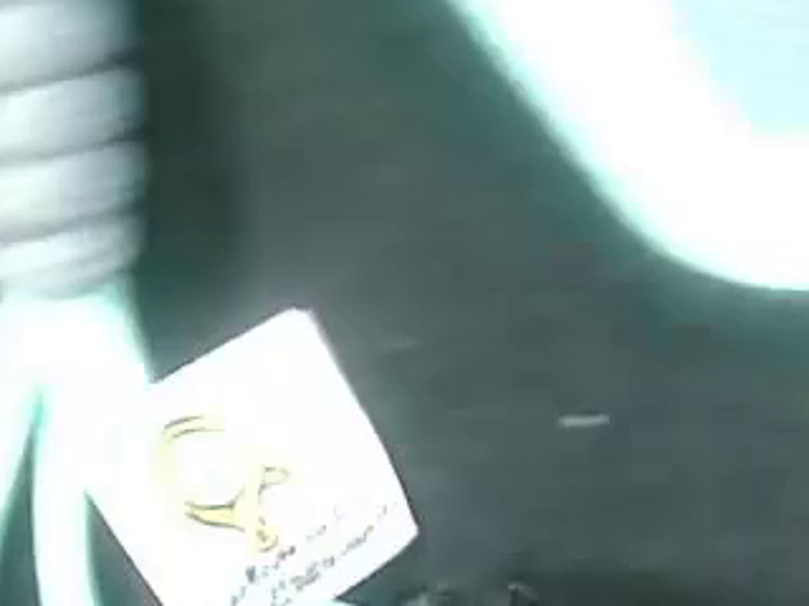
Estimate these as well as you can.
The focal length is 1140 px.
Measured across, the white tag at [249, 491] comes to 3.1 centimetres.
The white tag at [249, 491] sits 13.0 centimetres from the camera.
